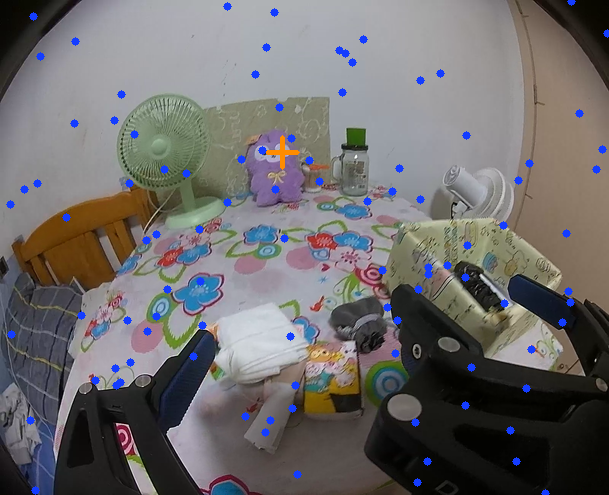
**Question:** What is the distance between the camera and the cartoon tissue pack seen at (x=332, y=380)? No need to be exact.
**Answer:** roughly 7 in

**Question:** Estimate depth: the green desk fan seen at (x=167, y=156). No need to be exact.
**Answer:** roughly 15 in

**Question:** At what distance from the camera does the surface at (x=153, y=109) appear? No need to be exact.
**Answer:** roughly 12 in

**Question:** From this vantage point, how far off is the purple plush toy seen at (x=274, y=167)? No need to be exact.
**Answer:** roughly 22 in

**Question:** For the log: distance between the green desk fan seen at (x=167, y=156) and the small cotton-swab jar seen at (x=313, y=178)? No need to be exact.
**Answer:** roughly 15 in

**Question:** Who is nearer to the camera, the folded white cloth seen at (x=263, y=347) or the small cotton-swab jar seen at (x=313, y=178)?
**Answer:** the folded white cloth

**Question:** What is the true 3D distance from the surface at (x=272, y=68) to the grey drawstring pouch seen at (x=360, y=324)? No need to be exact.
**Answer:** roughly 27 in

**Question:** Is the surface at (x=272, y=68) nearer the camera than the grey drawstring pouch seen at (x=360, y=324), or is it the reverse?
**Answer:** the grey drawstring pouch seen at (x=360, y=324)

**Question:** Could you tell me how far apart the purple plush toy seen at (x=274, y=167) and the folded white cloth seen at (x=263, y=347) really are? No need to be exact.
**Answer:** roughly 19 in

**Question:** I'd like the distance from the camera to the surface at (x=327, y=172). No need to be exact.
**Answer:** roughly 27 in

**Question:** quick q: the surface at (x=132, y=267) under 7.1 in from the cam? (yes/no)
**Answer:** no

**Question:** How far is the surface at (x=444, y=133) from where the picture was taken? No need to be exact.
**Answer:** roughly 27 in

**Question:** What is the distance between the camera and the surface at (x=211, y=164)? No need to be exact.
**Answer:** roughly 24 in

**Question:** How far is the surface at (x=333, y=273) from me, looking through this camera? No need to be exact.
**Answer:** roughly 14 in

